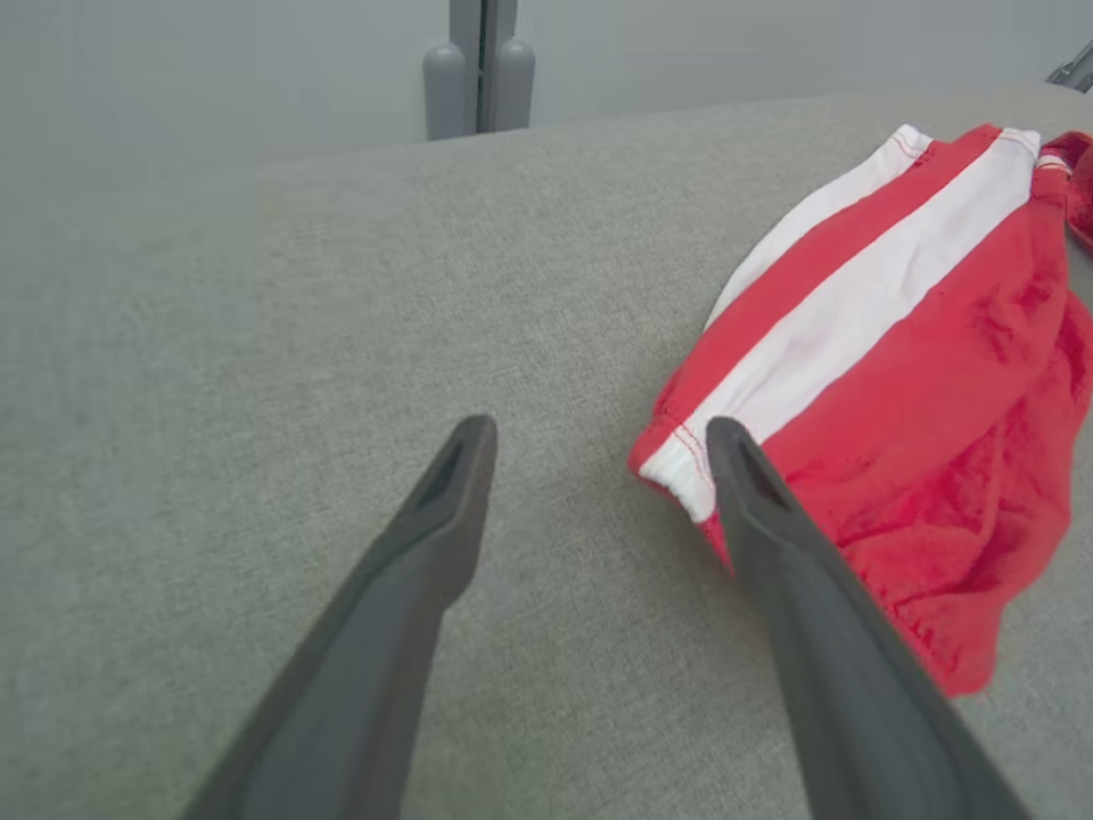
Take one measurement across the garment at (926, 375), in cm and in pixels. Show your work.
Real span ~ 16.2 cm
Edges: (740, 265), (1070, 460)
Span in pixels = sqrt((1070 - 740)**2 + (460 - 265)**2) = 383 px
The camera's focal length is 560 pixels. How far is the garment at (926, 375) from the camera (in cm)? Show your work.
Distance = focal length * real span / span in pixels = 560 * 16.2 / 383 = 23.7 cm
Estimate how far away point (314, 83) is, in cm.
48.9
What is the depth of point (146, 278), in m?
0.212
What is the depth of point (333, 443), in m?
0.190
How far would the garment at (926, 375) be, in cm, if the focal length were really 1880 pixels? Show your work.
Distance = focal length * real span / span in pixels = 1880 * 16.2 / 383 = 79.5 cm
